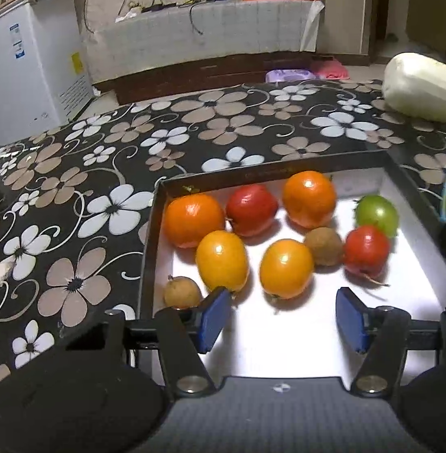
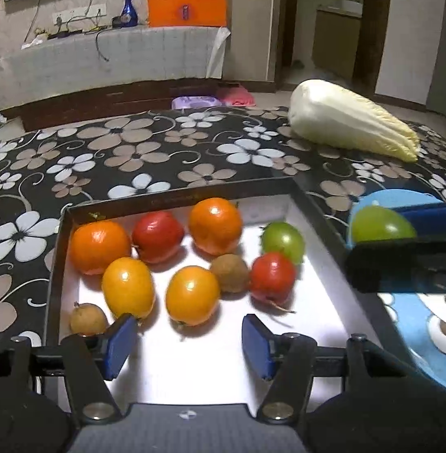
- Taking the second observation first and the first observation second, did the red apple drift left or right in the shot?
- Right.
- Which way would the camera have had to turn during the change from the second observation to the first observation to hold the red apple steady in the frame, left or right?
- Right.
